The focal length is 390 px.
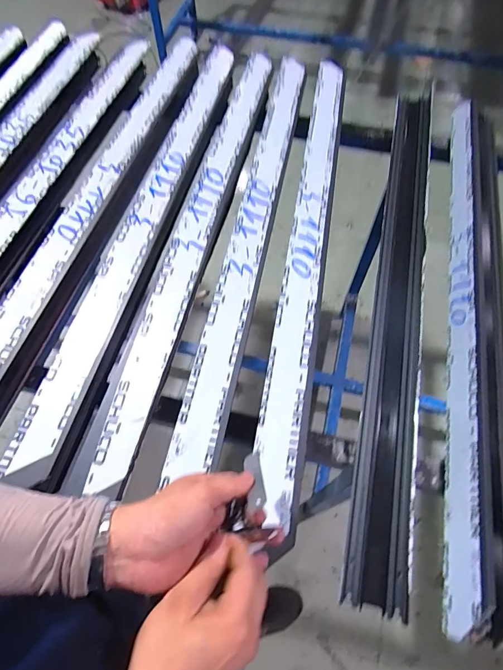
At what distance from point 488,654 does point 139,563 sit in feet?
4.21

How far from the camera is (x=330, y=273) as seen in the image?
1914 mm

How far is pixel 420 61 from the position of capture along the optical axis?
215.7 centimetres

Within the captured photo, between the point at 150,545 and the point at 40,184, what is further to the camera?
the point at 40,184

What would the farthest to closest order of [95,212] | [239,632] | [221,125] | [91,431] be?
[221,125] → [95,212] → [91,431] → [239,632]

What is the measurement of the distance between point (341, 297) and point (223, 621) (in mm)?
1499

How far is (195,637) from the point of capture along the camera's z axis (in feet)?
0.92

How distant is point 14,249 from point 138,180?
0.26 meters

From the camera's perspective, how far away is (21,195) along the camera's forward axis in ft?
2.40

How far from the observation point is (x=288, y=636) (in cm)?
113.8

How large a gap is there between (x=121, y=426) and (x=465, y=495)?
0.46 metres

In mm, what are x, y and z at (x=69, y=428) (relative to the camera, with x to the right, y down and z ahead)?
(-242, 124, 515)

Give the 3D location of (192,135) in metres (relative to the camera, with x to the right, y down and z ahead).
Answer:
(-0.125, -0.419, 0.816)

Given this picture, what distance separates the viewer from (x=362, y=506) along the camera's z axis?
528 mm

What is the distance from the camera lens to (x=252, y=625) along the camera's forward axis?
0.966ft

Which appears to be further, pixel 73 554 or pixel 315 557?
pixel 315 557

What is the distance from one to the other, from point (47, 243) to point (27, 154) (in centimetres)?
25.4

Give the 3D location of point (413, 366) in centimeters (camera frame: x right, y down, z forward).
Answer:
(24.2, 4.7, 57.9)

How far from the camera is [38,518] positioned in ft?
0.99

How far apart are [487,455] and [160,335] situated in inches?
18.90

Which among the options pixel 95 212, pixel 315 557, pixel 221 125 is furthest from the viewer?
pixel 315 557

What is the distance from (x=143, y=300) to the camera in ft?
2.00

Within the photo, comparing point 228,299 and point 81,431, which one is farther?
point 228,299
